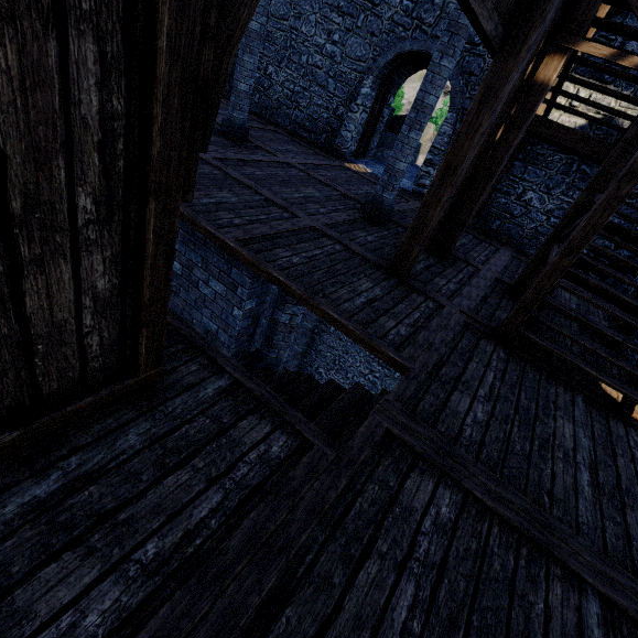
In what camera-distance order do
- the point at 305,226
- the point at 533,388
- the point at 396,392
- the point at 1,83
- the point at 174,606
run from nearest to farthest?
the point at 1,83 < the point at 174,606 < the point at 396,392 < the point at 533,388 < the point at 305,226

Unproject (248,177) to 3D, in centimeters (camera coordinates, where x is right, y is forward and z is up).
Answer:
(-145, 742, 289)

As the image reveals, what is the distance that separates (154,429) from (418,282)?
4.69 meters

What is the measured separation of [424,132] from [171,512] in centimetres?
2175

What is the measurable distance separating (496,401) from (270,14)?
51.1 feet

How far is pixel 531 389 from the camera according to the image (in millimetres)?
4397

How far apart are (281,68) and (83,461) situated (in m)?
15.4

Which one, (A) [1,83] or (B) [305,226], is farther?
(B) [305,226]

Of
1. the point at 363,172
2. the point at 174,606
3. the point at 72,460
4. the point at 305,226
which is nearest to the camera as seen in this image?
the point at 174,606

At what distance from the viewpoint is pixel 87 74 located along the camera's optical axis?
128 cm

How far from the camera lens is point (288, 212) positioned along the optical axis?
21.6 feet

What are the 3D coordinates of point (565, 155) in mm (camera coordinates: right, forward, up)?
(6827, 9808, 4481)

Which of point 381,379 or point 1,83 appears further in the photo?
point 381,379

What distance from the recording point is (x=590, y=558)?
259cm

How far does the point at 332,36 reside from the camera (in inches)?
483

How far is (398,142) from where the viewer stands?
734 centimetres

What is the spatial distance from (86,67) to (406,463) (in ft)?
9.69

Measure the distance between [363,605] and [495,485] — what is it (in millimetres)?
1580

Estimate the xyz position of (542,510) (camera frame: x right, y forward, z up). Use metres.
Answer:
(1.84, 2.82, -1.58)

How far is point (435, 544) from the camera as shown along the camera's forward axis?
2.31 m

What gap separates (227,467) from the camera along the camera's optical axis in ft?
7.49

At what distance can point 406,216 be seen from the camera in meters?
9.44

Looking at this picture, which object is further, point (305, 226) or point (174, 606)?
point (305, 226)
